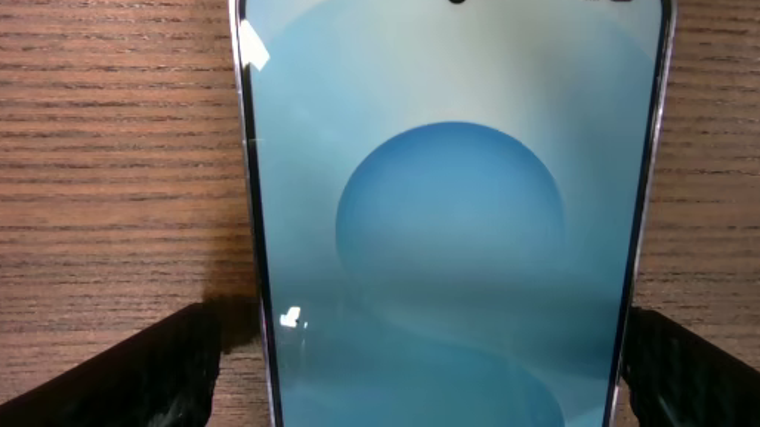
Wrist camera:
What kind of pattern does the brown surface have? It has a wood grain of fine, roughly horizontal dark lines.
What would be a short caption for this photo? Smartphone between dark gripper fingers on a wooden surface
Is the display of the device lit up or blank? Lit up
From fingertips to the phone at (450, 191), what's the distance? A rough figure will do. About 3 cm
